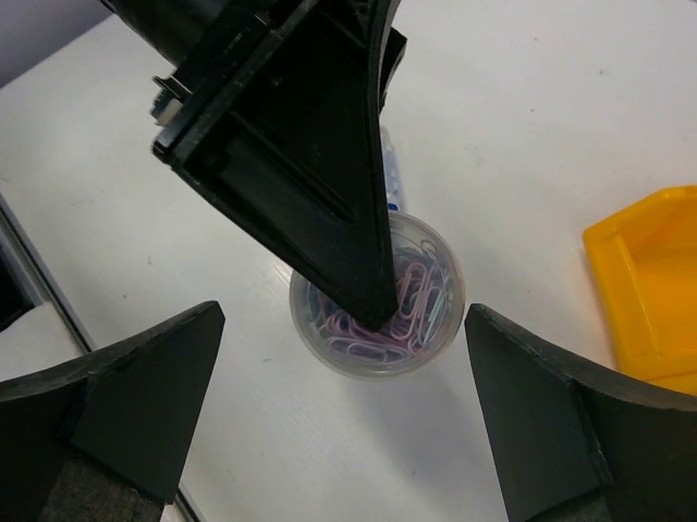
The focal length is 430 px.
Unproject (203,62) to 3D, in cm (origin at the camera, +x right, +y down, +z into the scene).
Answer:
(-4.6, -5.8, 12.7)

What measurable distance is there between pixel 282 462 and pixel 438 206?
10.07 inches

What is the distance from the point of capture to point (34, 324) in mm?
401

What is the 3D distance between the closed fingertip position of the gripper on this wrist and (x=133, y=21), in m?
0.130

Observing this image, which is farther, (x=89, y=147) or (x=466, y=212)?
(x=89, y=147)

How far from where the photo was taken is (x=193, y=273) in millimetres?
406

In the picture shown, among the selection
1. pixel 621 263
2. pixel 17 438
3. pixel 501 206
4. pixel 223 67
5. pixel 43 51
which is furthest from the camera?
pixel 43 51

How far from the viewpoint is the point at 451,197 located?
402mm

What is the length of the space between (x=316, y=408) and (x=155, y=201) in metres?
0.278

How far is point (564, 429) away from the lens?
0.254ft

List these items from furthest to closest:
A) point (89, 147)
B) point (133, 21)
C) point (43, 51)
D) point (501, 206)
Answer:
point (43, 51) → point (89, 147) → point (501, 206) → point (133, 21)

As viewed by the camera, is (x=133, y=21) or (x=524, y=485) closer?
(x=524, y=485)

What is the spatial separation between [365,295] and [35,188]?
20.36 inches

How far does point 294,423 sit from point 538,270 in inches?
9.33

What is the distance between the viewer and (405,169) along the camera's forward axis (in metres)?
0.423

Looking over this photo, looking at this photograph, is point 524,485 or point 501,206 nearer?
point 524,485

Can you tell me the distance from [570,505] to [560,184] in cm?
36.6

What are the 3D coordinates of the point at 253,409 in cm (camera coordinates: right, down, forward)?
(-8.5, 12.3, 34.4)

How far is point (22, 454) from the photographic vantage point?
6.3 cm

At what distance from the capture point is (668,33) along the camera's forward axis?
1.493 ft

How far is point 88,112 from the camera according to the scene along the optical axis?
52.5 centimetres

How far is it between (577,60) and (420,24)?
0.184m

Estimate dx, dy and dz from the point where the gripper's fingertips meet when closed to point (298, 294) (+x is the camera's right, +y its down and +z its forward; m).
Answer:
(-0.015, -0.007, 0.000)

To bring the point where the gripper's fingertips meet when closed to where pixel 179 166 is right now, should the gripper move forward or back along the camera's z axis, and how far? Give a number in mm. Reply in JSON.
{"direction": "back", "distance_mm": 31}

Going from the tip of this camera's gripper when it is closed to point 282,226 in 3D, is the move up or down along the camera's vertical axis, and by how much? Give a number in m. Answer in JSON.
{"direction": "up", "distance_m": 0.029}

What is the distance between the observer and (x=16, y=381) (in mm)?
79

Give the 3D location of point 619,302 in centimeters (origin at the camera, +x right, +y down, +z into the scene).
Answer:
(19.0, 3.3, 30.8)
